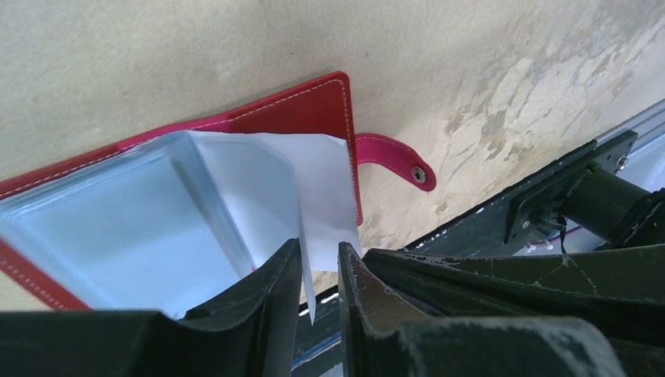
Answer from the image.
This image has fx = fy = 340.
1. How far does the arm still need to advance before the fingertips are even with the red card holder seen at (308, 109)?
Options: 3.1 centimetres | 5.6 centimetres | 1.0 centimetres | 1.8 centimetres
5.6 centimetres
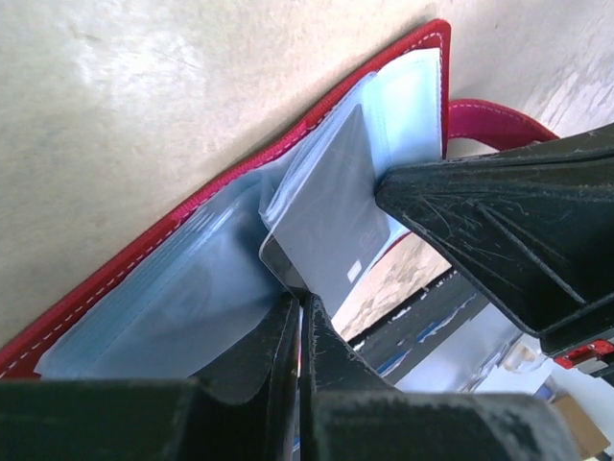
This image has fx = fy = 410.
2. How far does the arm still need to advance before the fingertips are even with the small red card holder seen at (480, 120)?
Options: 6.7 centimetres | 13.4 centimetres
6.7 centimetres
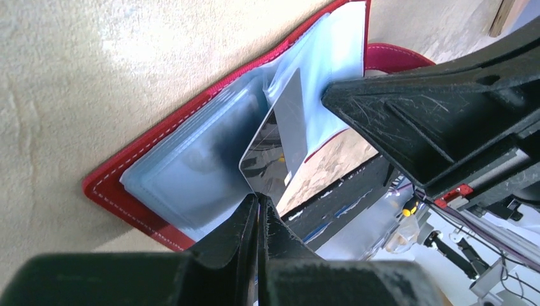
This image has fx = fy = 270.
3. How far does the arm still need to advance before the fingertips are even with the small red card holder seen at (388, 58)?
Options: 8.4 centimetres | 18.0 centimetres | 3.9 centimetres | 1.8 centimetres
8.4 centimetres
